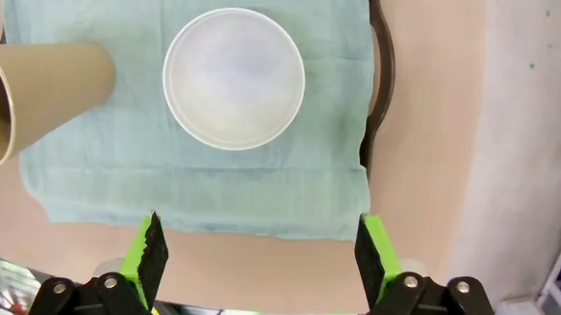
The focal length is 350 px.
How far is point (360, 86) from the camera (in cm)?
31.1
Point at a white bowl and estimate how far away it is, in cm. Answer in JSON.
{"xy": [233, 79], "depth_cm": 31.3}
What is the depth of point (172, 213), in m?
0.355
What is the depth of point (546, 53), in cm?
107.0
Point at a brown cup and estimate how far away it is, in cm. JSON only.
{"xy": [23, 102], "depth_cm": 19.6}
